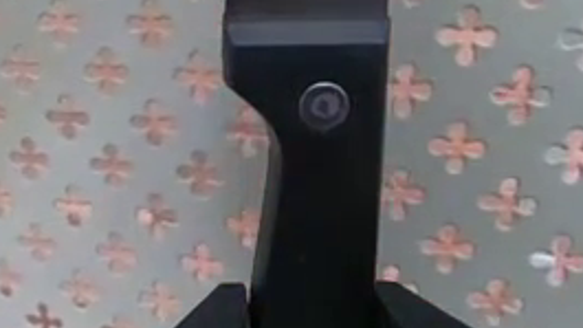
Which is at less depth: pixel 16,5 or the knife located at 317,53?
The knife located at 317,53
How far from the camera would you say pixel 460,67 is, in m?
0.101 meters
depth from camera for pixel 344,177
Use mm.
89 millimeters
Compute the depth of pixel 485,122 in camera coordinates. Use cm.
10.2 centimeters
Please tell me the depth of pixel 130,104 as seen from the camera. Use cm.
11.5 centimeters
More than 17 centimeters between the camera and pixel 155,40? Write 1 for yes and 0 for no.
0
